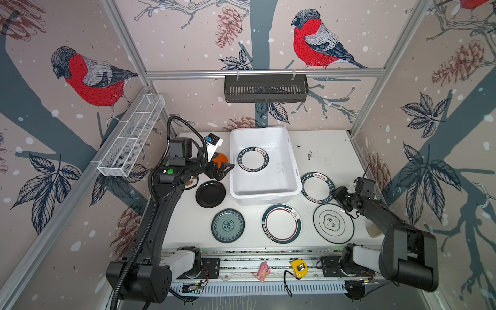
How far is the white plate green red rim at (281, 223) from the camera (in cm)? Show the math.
Actual size ≈ 16.9 cm
Endpoints: (267, 209), (295, 237)
Size in pixels = sqrt((295 - 267)^2 + (237 - 209)^2) = 40 px
Focal length ≈ 190 px
Distance = focal length * actual size / size in pixels = 190 * 16.9 / 40 = 80.3 cm
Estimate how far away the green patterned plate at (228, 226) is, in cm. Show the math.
Actual size ≈ 15.6 cm
Endpoints: (215, 213), (240, 238)
Size in pixels = sqrt((240 - 215)^2 + (238 - 213)^2) = 35 px
Distance = focal length * actual size / size in pixels = 190 * 15.6 / 35 = 84.7 cm
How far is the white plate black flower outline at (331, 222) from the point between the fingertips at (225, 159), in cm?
56.6
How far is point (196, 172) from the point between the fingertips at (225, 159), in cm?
15.0
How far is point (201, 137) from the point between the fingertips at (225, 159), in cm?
15.7
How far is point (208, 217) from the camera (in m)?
0.889
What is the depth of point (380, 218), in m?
0.547
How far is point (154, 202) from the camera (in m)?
0.454
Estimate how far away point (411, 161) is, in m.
0.788
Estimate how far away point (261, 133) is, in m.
1.057
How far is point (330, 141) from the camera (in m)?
1.192
